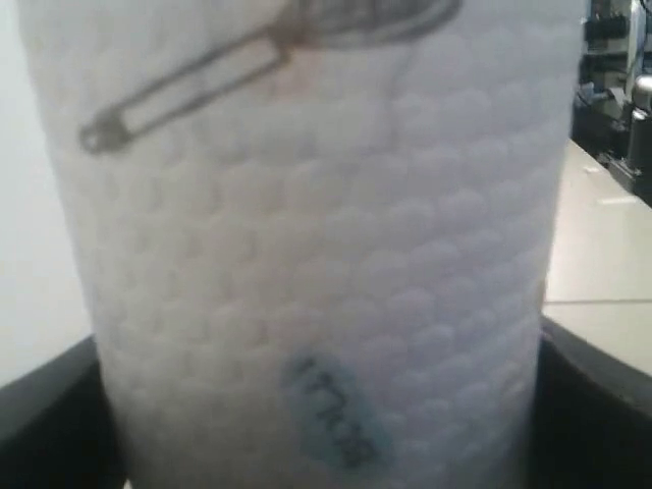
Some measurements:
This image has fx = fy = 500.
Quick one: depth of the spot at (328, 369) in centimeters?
6.3
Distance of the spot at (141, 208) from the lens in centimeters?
6.0
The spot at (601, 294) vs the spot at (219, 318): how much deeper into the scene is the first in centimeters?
49.3
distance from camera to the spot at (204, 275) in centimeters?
6.1
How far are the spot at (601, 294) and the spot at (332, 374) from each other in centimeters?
58.2
